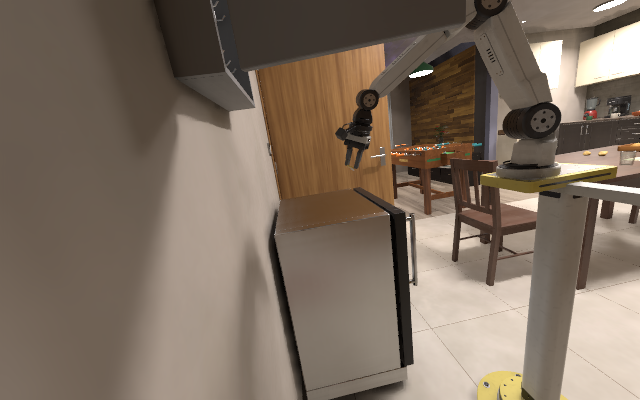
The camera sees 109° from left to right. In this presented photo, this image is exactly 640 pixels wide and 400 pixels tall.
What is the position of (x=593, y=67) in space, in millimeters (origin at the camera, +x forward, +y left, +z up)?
(3936, -4709, 2281)

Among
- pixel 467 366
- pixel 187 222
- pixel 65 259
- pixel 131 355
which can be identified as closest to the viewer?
pixel 65 259

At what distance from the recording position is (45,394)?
0.11 meters

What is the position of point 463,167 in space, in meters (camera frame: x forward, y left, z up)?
(1.714, -1.076, 0.244)

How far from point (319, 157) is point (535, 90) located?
4.538ft

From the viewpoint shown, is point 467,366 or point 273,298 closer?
point 273,298

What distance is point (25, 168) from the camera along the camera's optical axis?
0.399ft

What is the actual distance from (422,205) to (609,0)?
12.047 ft

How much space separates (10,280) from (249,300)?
42.8cm

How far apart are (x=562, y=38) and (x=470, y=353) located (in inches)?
228.33

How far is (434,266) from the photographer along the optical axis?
2.01 meters

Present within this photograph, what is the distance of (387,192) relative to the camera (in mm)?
1978

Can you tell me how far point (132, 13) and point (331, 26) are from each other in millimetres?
223

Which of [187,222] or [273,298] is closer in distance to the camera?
[187,222]

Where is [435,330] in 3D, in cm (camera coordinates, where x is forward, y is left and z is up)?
(138.0, -69.7, -78.8)

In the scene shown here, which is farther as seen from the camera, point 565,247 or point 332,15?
point 565,247

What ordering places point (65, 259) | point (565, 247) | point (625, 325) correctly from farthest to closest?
point (625, 325), point (565, 247), point (65, 259)

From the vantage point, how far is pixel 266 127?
1.66m

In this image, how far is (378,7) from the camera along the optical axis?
28.6cm

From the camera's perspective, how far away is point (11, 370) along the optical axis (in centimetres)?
10.3

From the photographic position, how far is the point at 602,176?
1.941ft

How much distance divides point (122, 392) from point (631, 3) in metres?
6.38

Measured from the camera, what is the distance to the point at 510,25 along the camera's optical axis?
0.54 meters
